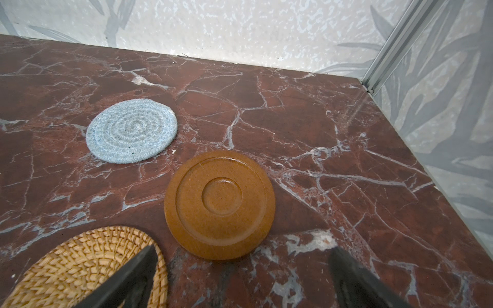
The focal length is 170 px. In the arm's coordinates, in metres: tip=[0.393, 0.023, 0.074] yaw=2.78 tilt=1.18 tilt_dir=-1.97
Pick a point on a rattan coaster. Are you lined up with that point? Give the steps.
Rattan coaster: pixel (80, 266)
Spot straight below the gripper: (230, 275)
Gap right in the image ≈ -0.117 m
Gap up in the image ≈ 0.005 m
Image right, in the arm's axes = (cos(yaw), sin(yaw)) = (cos(2.78), sin(2.78)) = (-0.935, 0.354)
Image up, in the arm's axes = (-sin(yaw), cos(yaw)) = (-0.354, -0.935)
Move = gap right × image right + gap up × image up = -0.117 × (-0.935, 0.354) + 0.005 × (-0.354, -0.935) = (0.108, -0.046) m
Goal = tip + move = (0.393, 0.023) + (0.108, -0.046) = (0.501, -0.023) m
Length of the move = √(0.108² + (-0.046)²) = 0.117 m
Lined up (within 0.02 m)? 0.117 ≥ 0.02, so no
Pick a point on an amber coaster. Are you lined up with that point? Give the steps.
Amber coaster: pixel (220, 204)
Spot straight below the gripper: (230, 275)
Gap right in the image ≈ -0.012 m
Gap up in the image ≈ 0.055 m
Image right, in the arm's axes = (cos(yaw), sin(yaw)) = (cos(2.78), sin(2.78)) = (-0.935, 0.354)
Image up, in the arm's axes = (-sin(yaw), cos(yaw)) = (-0.354, -0.935)
Move = gap right × image right + gap up × image up = -0.012 × (-0.935, 0.354) + 0.055 × (-0.354, -0.935) = (-0.008, -0.056) m
Goal = tip + move = (0.393, 0.023) + (-0.008, -0.056) = (0.385, -0.033) m
Length of the move = √((-0.008)² + (-0.056)²) = 0.057 m
Lined up (within 0.02 m)? 0.057 ≥ 0.02, so no
